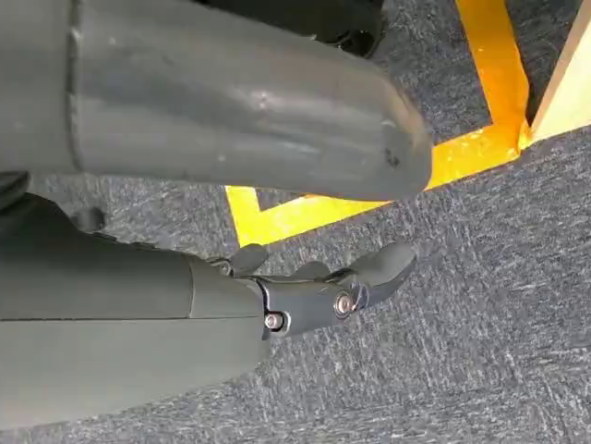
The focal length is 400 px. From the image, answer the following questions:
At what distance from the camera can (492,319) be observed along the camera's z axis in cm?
55.5

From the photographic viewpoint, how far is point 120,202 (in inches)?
33.45

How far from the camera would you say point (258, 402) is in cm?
71.1

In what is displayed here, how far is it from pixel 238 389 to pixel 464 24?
71.1 centimetres

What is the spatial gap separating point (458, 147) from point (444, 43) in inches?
6.24

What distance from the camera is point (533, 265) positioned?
535mm

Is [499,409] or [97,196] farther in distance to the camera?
[97,196]

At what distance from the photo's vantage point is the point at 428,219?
23.49 inches

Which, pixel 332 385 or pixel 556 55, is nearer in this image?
pixel 556 55

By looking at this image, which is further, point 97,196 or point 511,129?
point 97,196

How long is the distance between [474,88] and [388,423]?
0.523m

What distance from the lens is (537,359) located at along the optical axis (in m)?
0.531

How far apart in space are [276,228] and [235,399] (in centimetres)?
32.3

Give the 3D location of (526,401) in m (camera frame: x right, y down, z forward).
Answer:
(0.319, 0.248, 0.534)

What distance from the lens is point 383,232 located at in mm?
625

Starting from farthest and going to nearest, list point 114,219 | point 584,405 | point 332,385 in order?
point 114,219 > point 332,385 > point 584,405

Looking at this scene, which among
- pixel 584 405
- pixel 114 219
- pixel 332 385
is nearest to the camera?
pixel 584 405

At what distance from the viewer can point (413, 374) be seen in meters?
0.600

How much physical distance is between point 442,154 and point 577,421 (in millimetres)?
402

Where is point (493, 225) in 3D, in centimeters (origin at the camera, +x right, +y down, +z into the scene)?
(28.2, 0.5, 55.8)

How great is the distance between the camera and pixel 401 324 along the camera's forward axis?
610 millimetres

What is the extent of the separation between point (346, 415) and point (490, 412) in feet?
0.715

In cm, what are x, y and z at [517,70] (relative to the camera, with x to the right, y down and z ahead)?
(31.2, -21.2, 54.9)
